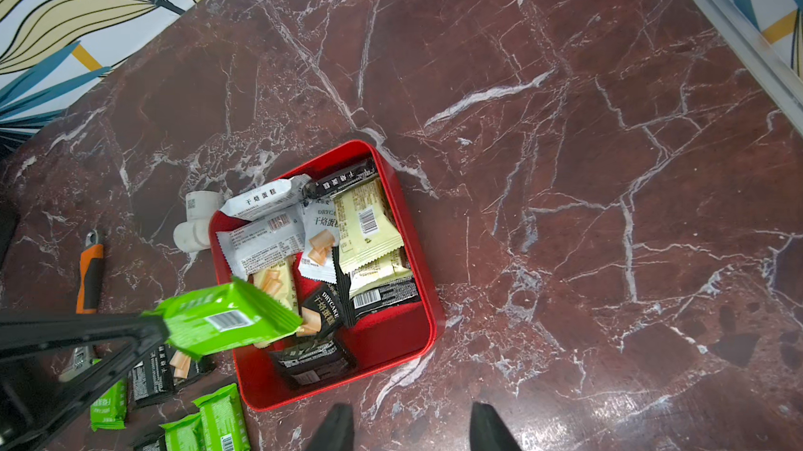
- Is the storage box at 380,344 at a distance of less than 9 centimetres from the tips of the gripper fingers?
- No
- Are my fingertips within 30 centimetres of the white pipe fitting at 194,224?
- No
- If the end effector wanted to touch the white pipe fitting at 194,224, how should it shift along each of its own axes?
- 24.0 centimetres to the left, 5.8 centimetres down and 25.7 centimetres forward
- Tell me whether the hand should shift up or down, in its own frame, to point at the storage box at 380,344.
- Down
